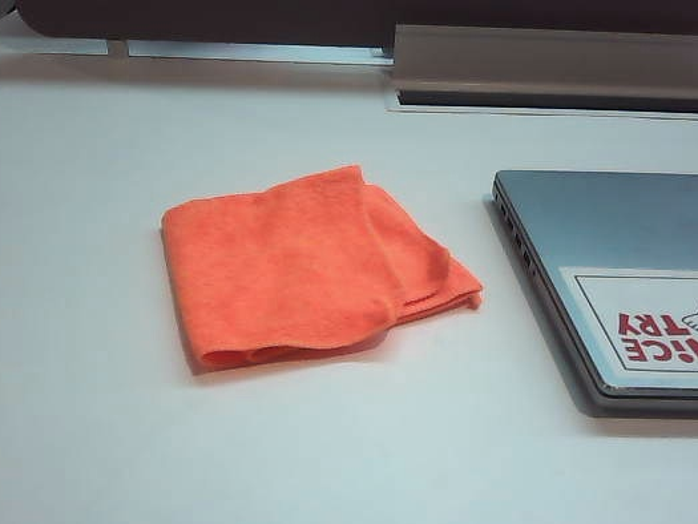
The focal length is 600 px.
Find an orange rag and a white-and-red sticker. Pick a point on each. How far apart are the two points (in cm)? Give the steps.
Orange rag: at (307, 263), depth ≈ 35.3 cm
White-and-red sticker: at (661, 331), depth ≈ 30.2 cm
Offset in the image plane ≈ 18.2 cm
Depth offset = 35.3 - 30.2 = 5.1 cm
Distance = √(offset in the image plane² + depth offset²) = √(18.2² + 5.1²) = 18.9 cm
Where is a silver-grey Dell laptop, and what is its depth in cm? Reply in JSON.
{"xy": [640, 279], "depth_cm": 33.8}
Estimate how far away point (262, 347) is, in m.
0.313
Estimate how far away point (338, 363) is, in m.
0.306
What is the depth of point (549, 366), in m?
0.309
